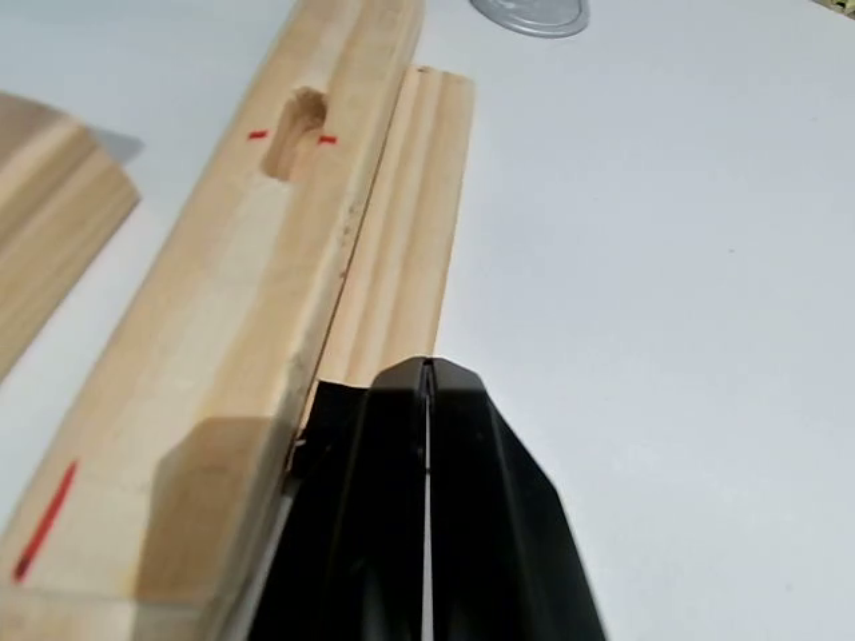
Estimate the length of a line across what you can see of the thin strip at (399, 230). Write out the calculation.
Real size: about 2.8 cm
Opposite edges: (365, 220), (451, 246)
Size in the image = sqrt((451 - 365)^2 + (246 - 220)^2) = 90 px
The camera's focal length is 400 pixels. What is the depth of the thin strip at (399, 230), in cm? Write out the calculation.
Distance from the camera = focal length * real size / size in the image = 400 * 2.8 / 90 = 12.4 cm
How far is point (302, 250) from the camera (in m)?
0.103
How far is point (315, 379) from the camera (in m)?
0.098
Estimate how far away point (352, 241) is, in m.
0.114
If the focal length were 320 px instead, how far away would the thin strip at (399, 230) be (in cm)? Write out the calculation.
Distance from the camera = focal length * real size / size in the image = 320 * 2.8 / 90 = 10.0 cm
